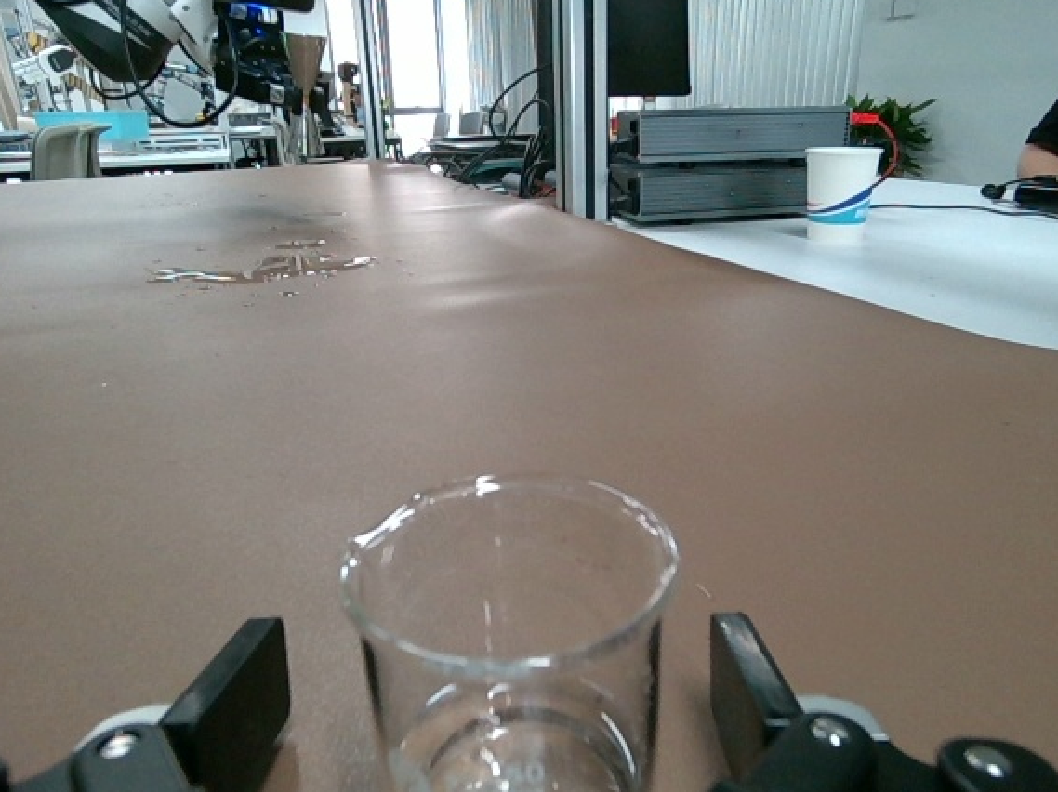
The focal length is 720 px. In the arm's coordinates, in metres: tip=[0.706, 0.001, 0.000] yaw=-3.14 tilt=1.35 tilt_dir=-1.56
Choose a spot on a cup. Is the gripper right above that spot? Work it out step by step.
Cup: at (504, 599)
Spot straight below the gripper: (502, 649)
Offset right in the picture ≈ -0.001 m
Offset up in the picture ≈ 0.019 m
Picture right, in the arm's axes = (cos(yaw), sin(yaw)) = (cos(-3.14), sin(-3.14)) = (-1.000, -0.002)
Picture up, in the arm's axes = (-sin(yaw), cos(yaw)) = (0.002, -1.000)
Move = offset right × picture right + offset up × picture up = -0.001 × (-1.000, -0.002) + 0.019 × (0.002, -1.000) = (0.001, -0.019) m
Target = tip + move = (0.706, 0.001) + (0.001, -0.019) = (0.707, -0.018) m
Length of the move = √(0.001² + (-0.019)²) = 0.019 m
Lined up (within 0.02 m)? 0.019 < 0.02, so yes
